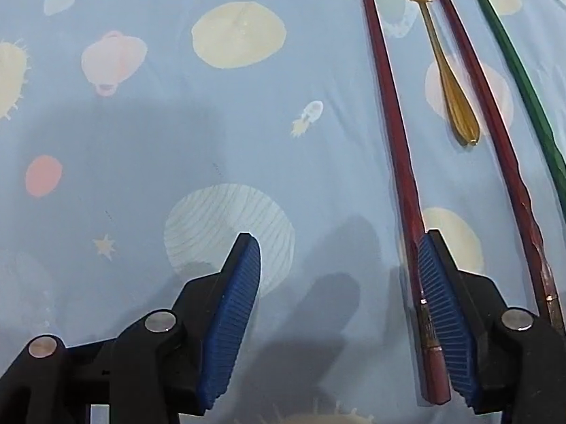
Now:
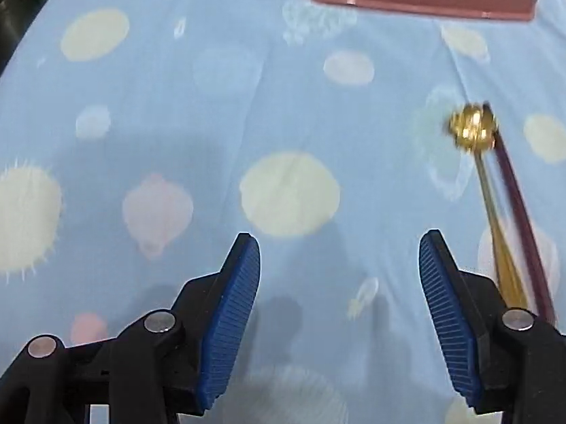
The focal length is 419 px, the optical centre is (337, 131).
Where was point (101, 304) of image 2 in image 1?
[56, 147]
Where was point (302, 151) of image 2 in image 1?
[251, 1]
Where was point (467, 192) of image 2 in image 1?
[412, 32]
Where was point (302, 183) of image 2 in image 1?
[250, 25]
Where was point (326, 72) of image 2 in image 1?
out of view
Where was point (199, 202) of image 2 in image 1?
[154, 47]
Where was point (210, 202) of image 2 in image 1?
[164, 46]
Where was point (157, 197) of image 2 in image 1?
[115, 48]
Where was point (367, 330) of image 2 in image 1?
[313, 149]
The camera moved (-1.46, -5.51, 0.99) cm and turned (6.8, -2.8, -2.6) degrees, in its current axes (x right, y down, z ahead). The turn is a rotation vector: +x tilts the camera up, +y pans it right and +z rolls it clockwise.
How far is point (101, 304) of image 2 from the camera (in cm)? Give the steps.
Same point in image 1: (56, 147)
Lens distortion: too large to triangulate
Depth ≈ 15.0 cm
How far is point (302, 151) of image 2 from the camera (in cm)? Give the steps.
Same point in image 1: (251, 1)
Lens distortion: too large to triangulate
Depth ≈ 20.9 cm
